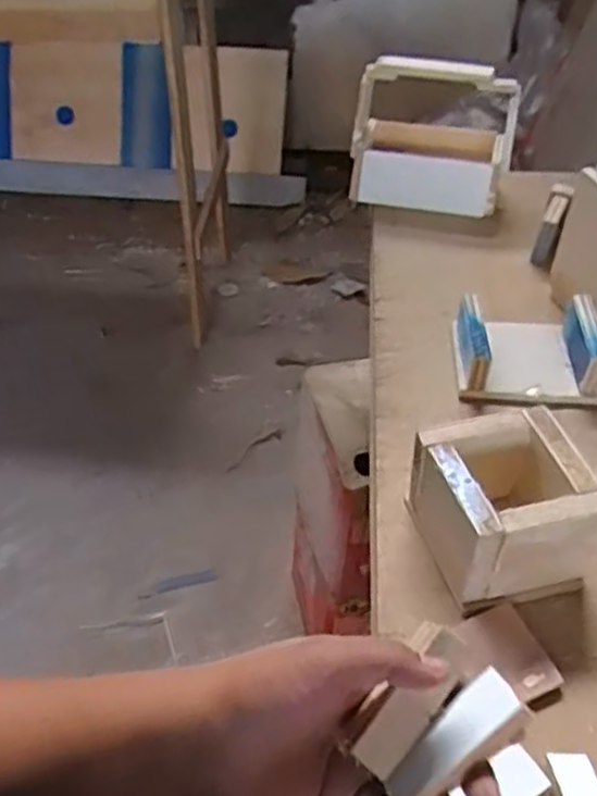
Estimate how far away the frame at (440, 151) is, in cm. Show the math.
Endpoints: (353, 125), (513, 146)
Physical size ≈ 18.1 cm
Size in pixels = √((513 − 353)² + (146 − 125)²) = 161 px
Focal length ≈ 750 px
Distance = focal length × physical size ÷ size in pixels = 750 × 18.1 ÷ 161 = 84.3 cm
